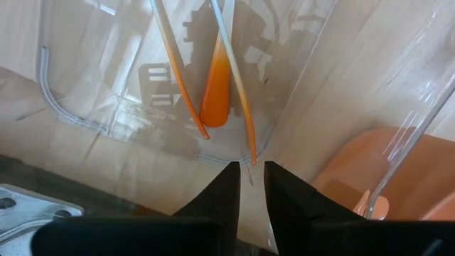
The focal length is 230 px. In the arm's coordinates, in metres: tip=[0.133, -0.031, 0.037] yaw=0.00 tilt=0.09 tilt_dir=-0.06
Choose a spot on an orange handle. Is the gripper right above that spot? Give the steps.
Orange handle: at (214, 114)
Where the gripper would land: (238, 132)
Error right in the picture ≈ -0.016 m
Error up in the picture ≈ 0.016 m
Picture right, in the arm's axes = (cos(yaw), sin(yaw)) = (cos(0.00), sin(0.00)) = (1.000, 0.000)
Picture up, in the arm's axes = (-sin(yaw), cos(yaw)) = (0.000, 1.000)
Move = error right × picture right + error up × picture up = -0.016 × (1.000, 0.000) + 0.016 × (0.000, 1.000) = (-0.016, 0.016) m
Goal = tip + move = (0.133, -0.031) + (-0.016, 0.016) = (0.117, -0.015) m
Distance to move = √((-0.016)² + 0.016²) = 0.023 m
Lined up (within 0.02 m)? 0.023 ≥ 0.02, so no
